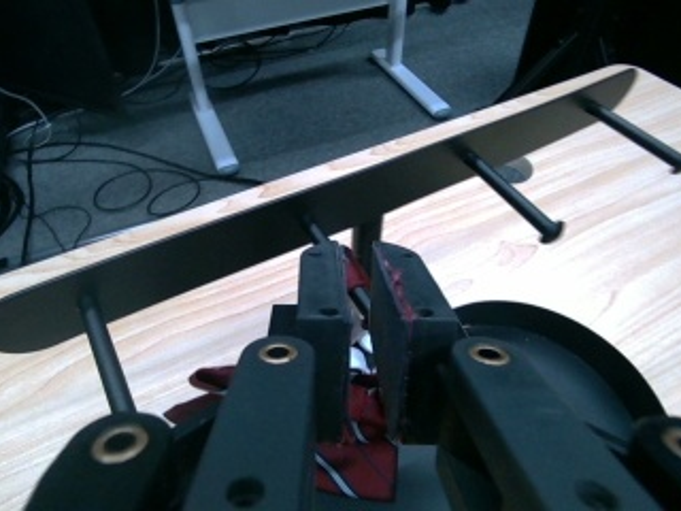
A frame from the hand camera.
Compared with the dark flat rail located at (286, 228), is point (416, 122) farther from the camera? Return JSON.
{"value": true}
Work out how far point (32, 62) is from the camera's viewpoint. Answer in centimeters. Roughly is fine. Return JSON.
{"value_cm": 146}
Based on this photo, what's the distance between the dark flat rail located at (286, 228) and point (416, 122) (centimeters)? Roughly is fine. Return JSON.
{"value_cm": 156}
Depth check: which is nearer the camera, point (450, 107) or point (584, 177)? Return JSON.
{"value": "point (584, 177)"}
between point (175, 254) and point (147, 446) which is further from camera
Return JSON.
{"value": "point (175, 254)"}
Looking at this photo, what's the depth of point (513, 286) (centimeters)? Roughly is fine. Return JSON.
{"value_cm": 36}
What distance separates point (32, 62) from point (450, 107) (centimeters)? Roughly is fine. Return JSON.
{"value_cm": 142}
Work out how far point (513, 286) is from point (147, 446). Answer in centimeters. Roughly is fine. Return JSON.
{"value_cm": 34}
